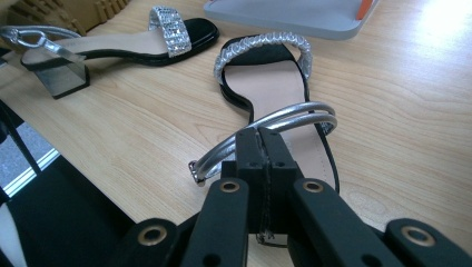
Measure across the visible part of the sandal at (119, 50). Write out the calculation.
Physical size ≈ 23.0 cm
Edges: (23, 63), (216, 38)
Apparent size = √((216 - 23)² + (63 - 38)²) = 195 px
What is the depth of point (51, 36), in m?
0.334
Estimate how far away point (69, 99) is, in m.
0.308
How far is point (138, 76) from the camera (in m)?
0.315
